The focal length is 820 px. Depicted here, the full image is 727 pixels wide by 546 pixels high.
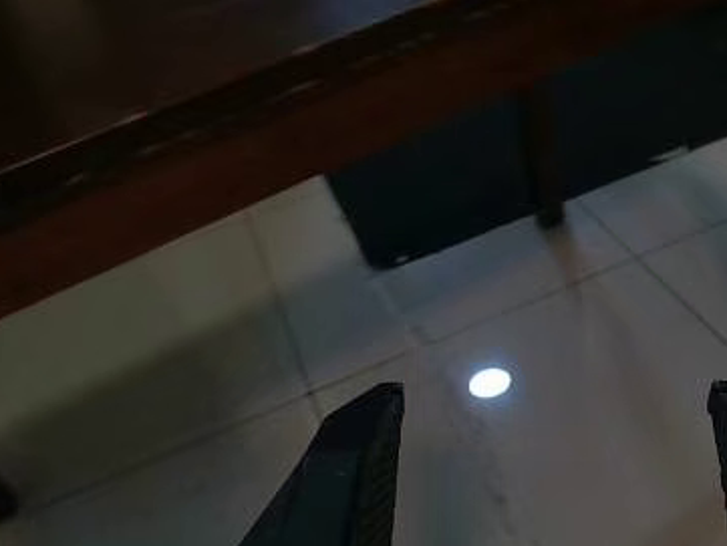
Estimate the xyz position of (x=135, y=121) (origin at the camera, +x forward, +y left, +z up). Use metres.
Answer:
(0.402, 0.104, 0.070)

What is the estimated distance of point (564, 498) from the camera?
0.92 metres

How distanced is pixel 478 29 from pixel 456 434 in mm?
688

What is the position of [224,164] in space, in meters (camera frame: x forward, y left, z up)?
(0.430, 0.069, 0.055)

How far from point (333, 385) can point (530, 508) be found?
355 mm

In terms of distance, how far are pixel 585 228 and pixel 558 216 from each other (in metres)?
0.05

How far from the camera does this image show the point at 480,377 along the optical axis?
3.629 feet

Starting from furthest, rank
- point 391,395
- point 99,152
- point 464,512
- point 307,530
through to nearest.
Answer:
point 464,512 > point 99,152 > point 391,395 > point 307,530

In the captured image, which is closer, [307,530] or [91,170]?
[307,530]

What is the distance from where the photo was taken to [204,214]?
441 millimetres

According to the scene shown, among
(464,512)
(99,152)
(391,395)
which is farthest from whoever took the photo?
(464,512)

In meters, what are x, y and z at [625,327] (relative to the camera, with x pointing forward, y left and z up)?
(1.102, -0.361, -0.074)

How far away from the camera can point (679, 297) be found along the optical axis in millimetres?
1119

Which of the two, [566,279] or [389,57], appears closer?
[389,57]

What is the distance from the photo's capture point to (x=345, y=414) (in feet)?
0.34

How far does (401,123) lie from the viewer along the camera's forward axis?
45.6cm

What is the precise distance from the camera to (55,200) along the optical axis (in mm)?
409

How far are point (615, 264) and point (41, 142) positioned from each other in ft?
3.15

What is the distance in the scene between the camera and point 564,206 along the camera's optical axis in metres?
1.35

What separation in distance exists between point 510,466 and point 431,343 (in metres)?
0.25

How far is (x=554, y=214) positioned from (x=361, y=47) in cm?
92.9

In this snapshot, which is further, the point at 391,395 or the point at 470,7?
the point at 470,7

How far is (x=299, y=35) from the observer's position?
430 mm
